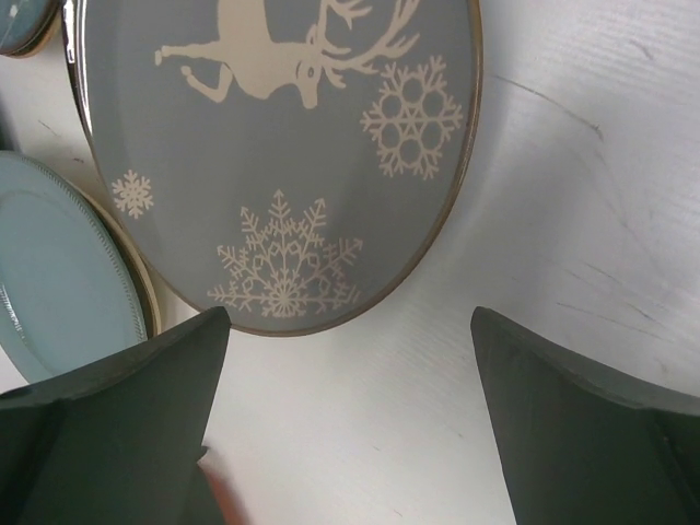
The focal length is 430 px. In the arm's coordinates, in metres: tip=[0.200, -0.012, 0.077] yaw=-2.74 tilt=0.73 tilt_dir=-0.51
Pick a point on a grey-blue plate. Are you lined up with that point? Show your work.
Grey-blue plate: at (69, 300)
Where the gripper would land, going straight down: (375, 296)
Gap right in the picture ≈ -0.279 m
Gap up in the picture ≈ -0.066 m
Picture right, in the arm's axes = (cos(yaw), sin(yaw)) = (cos(-2.74), sin(-2.74)) = (-0.920, -0.391)
Picture up, in the arm's axes = (-sin(yaw), cos(yaw)) = (0.391, -0.920)
Move = gap right × picture right + gap up × picture up = -0.279 × (-0.920, -0.391) + (-0.066) × (0.391, -0.920) = (0.231, 0.170) m
Target = tip + move = (0.200, -0.012) + (0.231, 0.170) = (0.431, 0.158) m
Length of the move = √(0.231² + 0.170²) = 0.287 m
Lined up (within 0.02 m)? 0.287 ≥ 0.02, so no
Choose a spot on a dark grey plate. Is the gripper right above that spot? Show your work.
Dark grey plate: at (282, 144)
Where the gripper would land, going straight down: (375, 296)
Gap right in the picture ≈ -0.056 m
Gap up in the picture ≈ 0.057 m
Picture right, in the arm's axes = (cos(yaw), sin(yaw)) = (cos(-2.74), sin(-2.74)) = (-0.920, -0.391)
Picture up, in the arm's axes = (-sin(yaw), cos(yaw)) = (0.391, -0.920)
Move = gap right × picture right + gap up × picture up = -0.056 × (-0.920, -0.391) + 0.057 × (0.391, -0.920) = (0.074, -0.031) m
Target = tip + move = (0.200, -0.012) + (0.074, -0.031) = (0.274, -0.043) m
Length of the move = √(0.074² + (-0.031)²) = 0.080 m
Lined up (within 0.02 m)? 0.080 ≥ 0.02, so no
